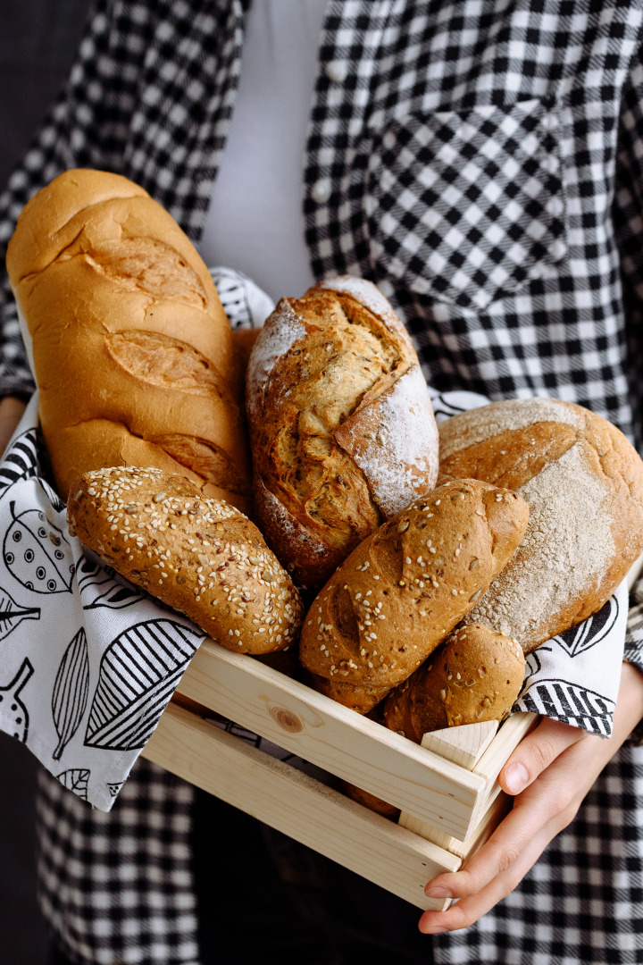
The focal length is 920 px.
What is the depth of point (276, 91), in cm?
68.8
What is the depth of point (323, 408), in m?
0.476
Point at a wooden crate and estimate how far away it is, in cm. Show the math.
Pixel: (345, 756)
Opposite edges: (166, 709), (489, 831)
Span in pixels = √((489 - 166)² + (831 - 709)²) = 345 px
Real span ≈ 17.0 cm
Distance = focal length × real span / span in pixels = 920 × 17.0 / 345 = 45.3 cm
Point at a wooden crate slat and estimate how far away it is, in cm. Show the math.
Pixel: (299, 805)
Opposite edges: (157, 730), (446, 903)
Span in pixels = √((446 - 157)² + (903 - 730)²) = 337 px
Real span ≈ 17.7 cm
Distance = focal length × real span / span in pixels = 920 × 17.7 / 337 = 48.3 cm
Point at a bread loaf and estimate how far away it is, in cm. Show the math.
Pixel: (125, 338)
Opposite edges: (56, 179), (209, 494)
Span in pixels = √((209 - 56)² + (494 - 179)²) = 350 px
Real span ≈ 20.0 cm
Distance = focal length × real span / span in pixels = 920 × 20.0 / 350 = 52.6 cm
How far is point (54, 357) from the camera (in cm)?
52.2
